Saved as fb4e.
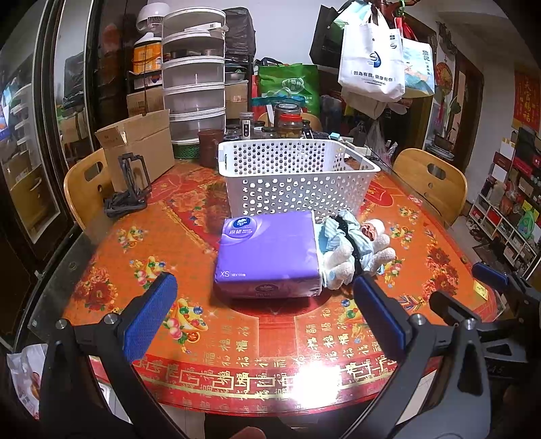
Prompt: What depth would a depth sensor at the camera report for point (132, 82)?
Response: About 87.2cm.

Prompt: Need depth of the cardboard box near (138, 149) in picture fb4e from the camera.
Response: About 46.3cm.

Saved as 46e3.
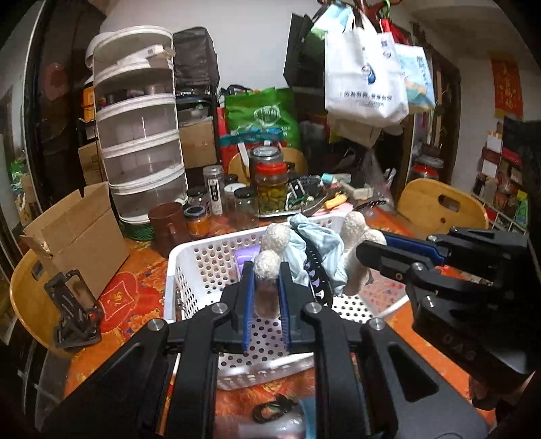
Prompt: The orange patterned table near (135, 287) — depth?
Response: Looks like 36.8cm.

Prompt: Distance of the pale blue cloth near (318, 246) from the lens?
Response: Looks like 15.2cm.

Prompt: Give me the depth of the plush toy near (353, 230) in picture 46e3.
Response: Looks like 15.8cm.

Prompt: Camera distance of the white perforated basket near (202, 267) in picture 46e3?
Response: I'd estimate 32.0cm.

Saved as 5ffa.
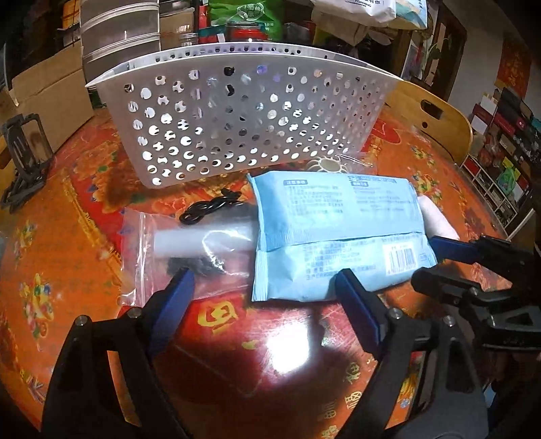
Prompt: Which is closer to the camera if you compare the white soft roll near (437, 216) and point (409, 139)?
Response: Going with the white soft roll near (437, 216).

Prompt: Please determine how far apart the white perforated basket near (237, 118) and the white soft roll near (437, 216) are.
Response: approx 21.0cm

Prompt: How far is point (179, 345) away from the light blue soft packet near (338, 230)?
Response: Straight line: 13.0cm.

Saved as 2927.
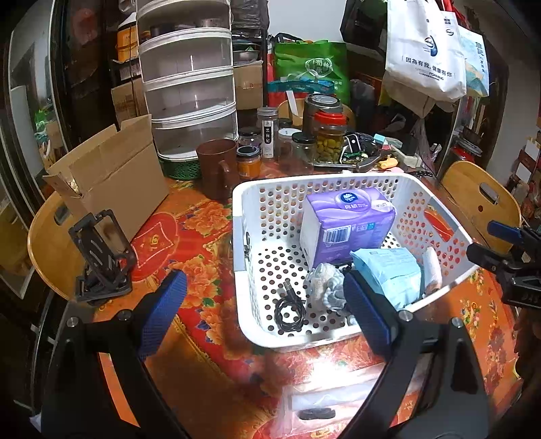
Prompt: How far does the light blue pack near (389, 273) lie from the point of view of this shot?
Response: About 21.1cm.

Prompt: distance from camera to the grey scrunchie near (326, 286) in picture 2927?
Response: 22.7cm or so.

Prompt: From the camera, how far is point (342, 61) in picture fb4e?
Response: 68.9cm or so.

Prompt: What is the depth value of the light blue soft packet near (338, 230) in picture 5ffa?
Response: I'd say 13.0cm.

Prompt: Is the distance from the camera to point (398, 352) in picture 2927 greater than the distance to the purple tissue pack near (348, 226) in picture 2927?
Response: no

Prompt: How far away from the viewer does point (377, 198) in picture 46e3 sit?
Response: It's roughly 67.4cm from the lens.

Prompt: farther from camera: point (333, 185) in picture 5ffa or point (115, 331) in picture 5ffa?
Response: Point (333, 185) in picture 5ffa, by depth.

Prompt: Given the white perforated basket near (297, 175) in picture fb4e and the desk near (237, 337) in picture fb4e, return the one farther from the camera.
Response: The more distant is the white perforated basket.

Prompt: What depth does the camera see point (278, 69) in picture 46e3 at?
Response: Roughly 111.9cm from the viewpoint.

